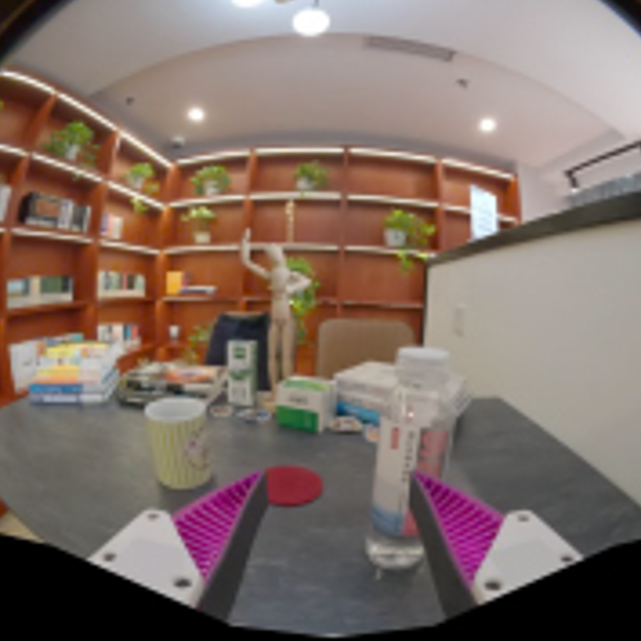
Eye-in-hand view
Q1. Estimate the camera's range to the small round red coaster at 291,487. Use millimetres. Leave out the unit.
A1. 345

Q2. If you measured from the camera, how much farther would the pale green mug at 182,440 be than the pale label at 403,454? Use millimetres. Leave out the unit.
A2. 116

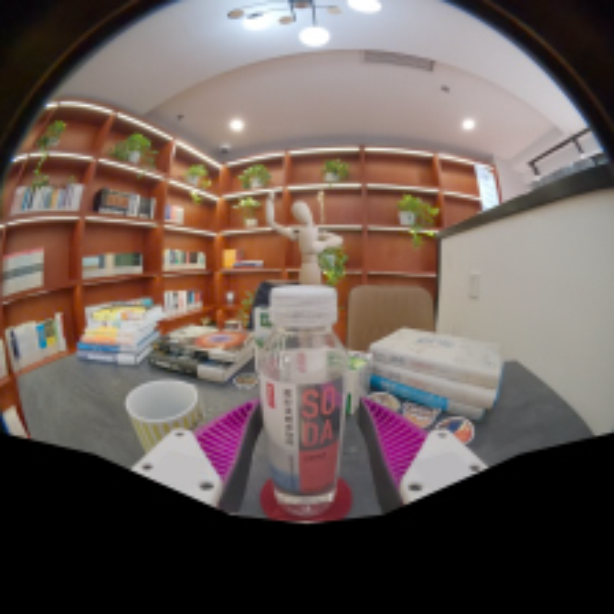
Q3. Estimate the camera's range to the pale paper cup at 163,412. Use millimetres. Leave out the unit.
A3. 204

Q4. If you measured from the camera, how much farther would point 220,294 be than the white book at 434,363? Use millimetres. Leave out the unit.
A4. 2318

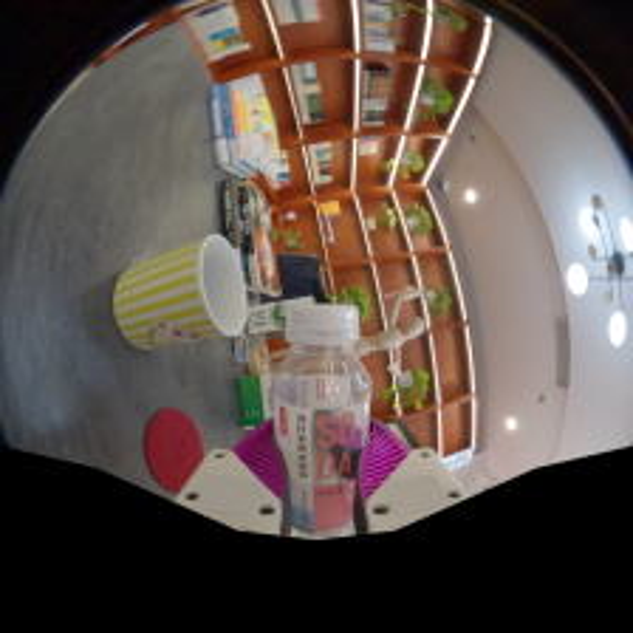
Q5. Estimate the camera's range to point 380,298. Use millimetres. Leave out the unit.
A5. 2410

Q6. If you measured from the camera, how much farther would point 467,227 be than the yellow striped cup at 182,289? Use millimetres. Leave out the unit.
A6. 1916

